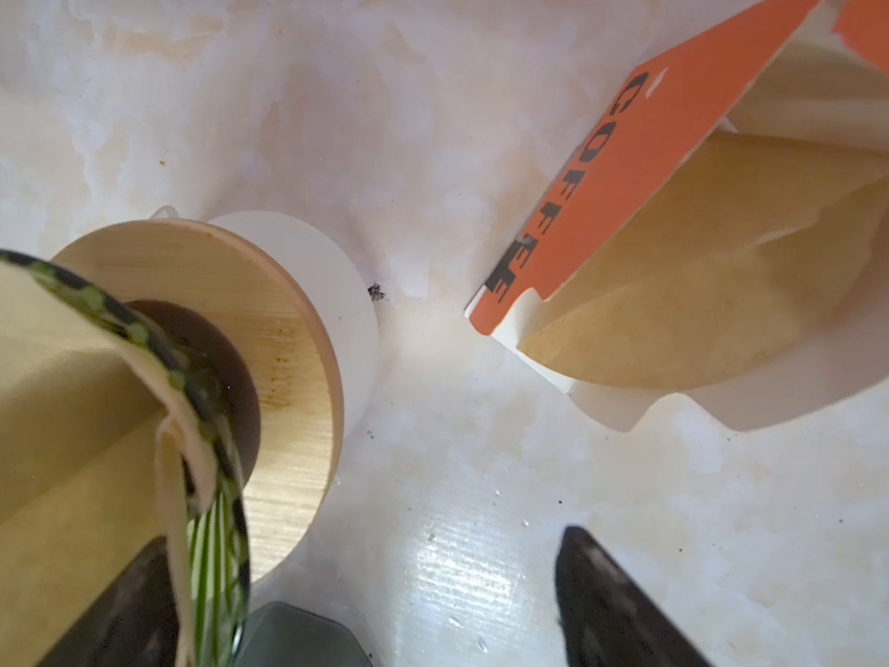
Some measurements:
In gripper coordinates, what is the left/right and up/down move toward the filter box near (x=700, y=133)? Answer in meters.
0.068 m right, 0.060 m up.
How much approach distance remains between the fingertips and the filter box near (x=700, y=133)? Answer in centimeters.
4.2 cm.
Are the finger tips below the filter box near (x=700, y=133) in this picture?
Yes.
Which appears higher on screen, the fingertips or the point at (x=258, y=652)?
The fingertips.
